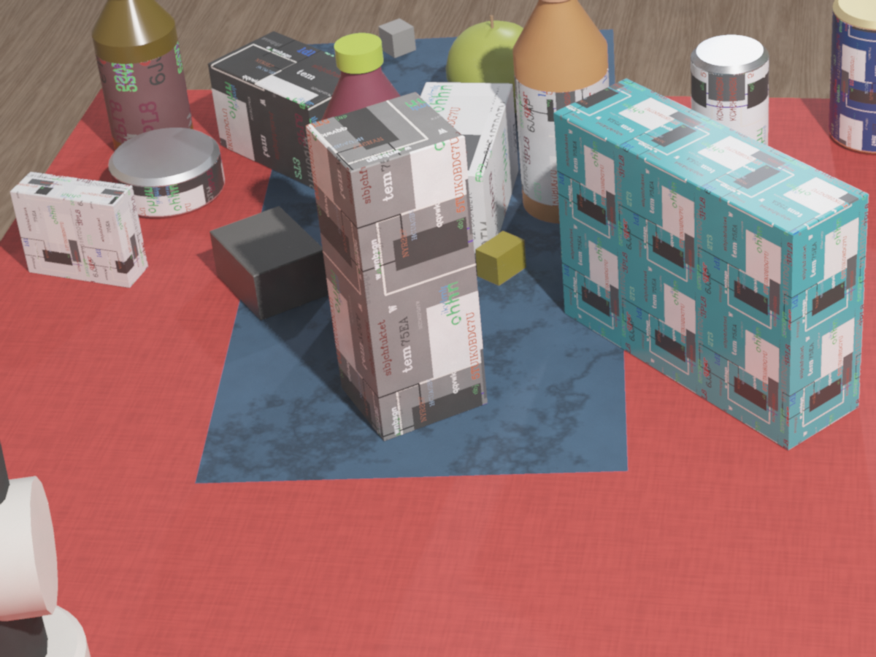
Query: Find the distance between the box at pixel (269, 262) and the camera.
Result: Roughly 137cm
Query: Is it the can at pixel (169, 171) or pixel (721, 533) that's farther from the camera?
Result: The can at pixel (169, 171)
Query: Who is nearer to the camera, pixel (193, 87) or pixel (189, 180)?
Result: Pixel (189, 180)
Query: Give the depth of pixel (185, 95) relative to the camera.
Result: Roughly 158cm
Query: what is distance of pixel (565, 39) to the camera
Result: Roughly 138cm
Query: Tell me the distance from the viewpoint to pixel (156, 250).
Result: Roughly 147cm
